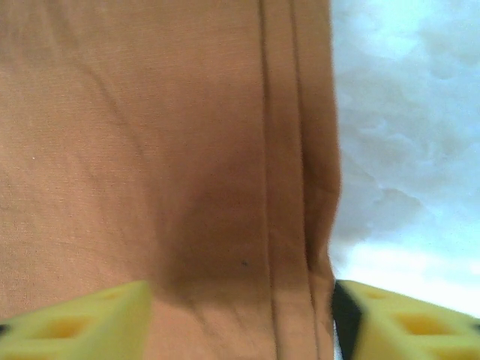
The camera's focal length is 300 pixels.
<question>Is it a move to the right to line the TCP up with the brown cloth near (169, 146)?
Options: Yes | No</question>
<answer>No</answer>
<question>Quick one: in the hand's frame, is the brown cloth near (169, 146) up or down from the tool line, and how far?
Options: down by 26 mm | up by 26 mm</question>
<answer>up by 26 mm</answer>
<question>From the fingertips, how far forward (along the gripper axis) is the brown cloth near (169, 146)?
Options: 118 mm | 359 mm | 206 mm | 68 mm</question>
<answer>68 mm</answer>
